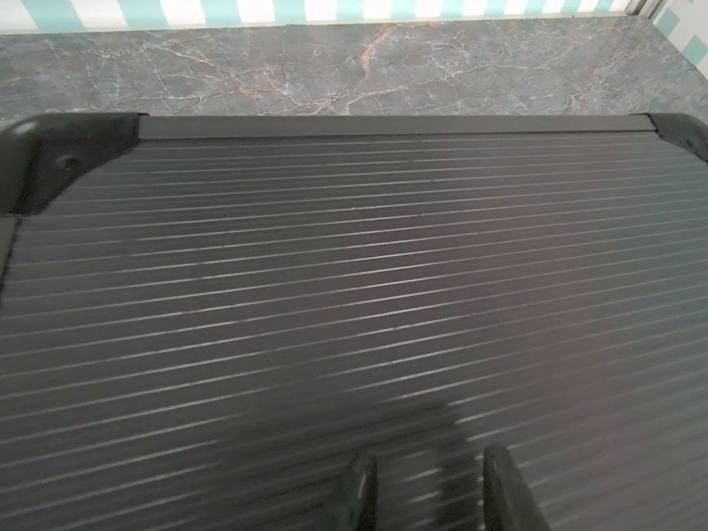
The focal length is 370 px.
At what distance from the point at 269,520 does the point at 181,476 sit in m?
0.024

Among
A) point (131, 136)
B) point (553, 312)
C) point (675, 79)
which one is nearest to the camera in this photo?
point (553, 312)

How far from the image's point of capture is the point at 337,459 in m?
0.104

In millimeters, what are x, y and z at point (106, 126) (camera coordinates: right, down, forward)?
(-83, -45, 148)

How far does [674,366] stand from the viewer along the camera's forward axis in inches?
4.59

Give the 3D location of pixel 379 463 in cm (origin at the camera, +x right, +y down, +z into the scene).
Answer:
(0.8, 5.1, 10.3)

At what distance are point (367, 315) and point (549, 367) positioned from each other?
0.207 ft

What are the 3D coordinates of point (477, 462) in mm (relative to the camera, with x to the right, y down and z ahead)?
(36, 53, 103)

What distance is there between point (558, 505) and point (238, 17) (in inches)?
16.80

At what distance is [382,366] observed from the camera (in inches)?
4.55

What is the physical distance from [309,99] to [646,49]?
0.415m

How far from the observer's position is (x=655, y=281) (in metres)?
0.133

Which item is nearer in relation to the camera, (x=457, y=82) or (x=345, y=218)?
(x=345, y=218)

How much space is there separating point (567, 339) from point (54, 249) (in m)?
0.163

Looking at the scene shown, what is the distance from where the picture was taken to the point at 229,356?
0.116 m

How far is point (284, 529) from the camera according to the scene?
0.097 metres

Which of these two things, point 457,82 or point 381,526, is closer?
point 381,526

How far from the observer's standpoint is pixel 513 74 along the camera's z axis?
0.346 metres

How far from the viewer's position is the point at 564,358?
11.7cm

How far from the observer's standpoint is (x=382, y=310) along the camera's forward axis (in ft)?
0.406

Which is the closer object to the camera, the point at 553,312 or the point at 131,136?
the point at 553,312

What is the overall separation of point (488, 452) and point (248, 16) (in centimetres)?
41.1

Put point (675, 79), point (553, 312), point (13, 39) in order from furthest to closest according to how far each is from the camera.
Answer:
point (675, 79)
point (13, 39)
point (553, 312)
